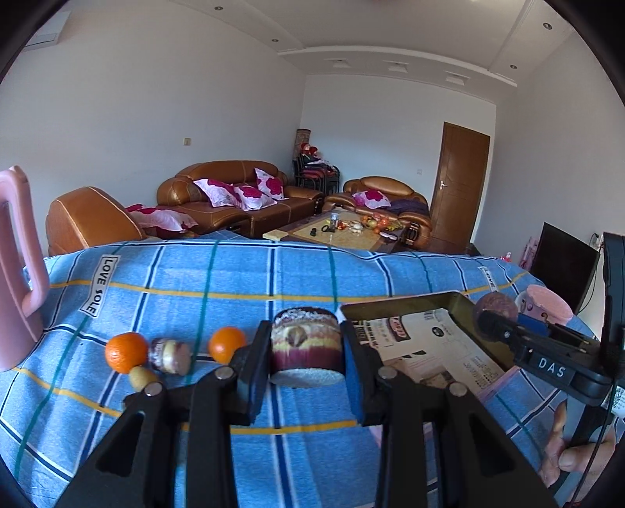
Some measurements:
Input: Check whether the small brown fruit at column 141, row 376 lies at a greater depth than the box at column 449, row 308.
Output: No
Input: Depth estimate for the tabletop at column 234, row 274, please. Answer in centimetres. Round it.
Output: 29
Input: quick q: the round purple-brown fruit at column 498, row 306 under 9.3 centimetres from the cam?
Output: No
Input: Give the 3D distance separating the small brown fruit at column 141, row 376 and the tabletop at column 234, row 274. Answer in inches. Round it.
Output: 7
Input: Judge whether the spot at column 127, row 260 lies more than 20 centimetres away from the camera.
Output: Yes
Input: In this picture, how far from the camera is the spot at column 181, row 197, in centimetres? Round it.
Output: 198
